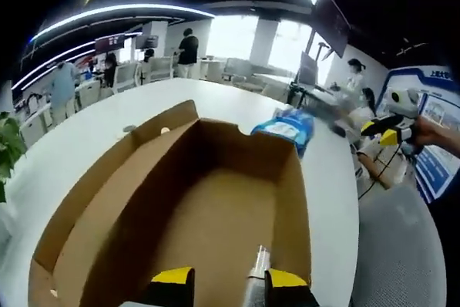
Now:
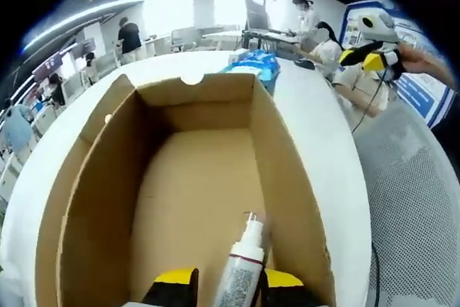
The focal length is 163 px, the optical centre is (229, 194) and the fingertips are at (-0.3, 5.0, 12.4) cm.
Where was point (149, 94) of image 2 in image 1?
[206, 127]
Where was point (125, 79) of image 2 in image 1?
[193, 106]
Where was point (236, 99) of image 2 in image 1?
[273, 156]
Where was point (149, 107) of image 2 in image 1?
[201, 136]
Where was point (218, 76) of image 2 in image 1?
[265, 135]
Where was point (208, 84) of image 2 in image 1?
[256, 138]
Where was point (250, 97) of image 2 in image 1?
[285, 159]
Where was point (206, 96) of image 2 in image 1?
[251, 147]
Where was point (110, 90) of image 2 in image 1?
[175, 108]
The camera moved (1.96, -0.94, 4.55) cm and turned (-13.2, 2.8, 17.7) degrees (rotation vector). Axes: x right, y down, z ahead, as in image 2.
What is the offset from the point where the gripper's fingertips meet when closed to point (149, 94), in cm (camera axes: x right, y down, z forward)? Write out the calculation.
Match in image 1: (206, 127)
Lens distortion: too large to triangulate
Estimated depth ≈ 15.4 cm
Right of the camera ≈ -9.9 cm
Down from the camera ≈ -12.3 cm
From the fingertips = (right, down, depth) − fingertips = (-9.9, -12.3, 15.4) − (-0.3, 5.0, 12.4) = (-9.6, -17.3, 3.0) cm
Between the fingers? no
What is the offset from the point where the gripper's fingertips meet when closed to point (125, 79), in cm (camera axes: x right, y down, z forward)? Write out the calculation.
Match in image 1: (193, 106)
Lens distortion: too large to triangulate
Estimated depth ≈ 13.7 cm
Right of the camera ≈ -13.4 cm
Down from the camera ≈ -14.9 cm
From the fingertips = (right, down, depth) − fingertips = (-13.4, -14.9, 13.7) − (-0.3, 5.0, 12.4) = (-13.1, -19.9, 1.3) cm
Between the fingers? no
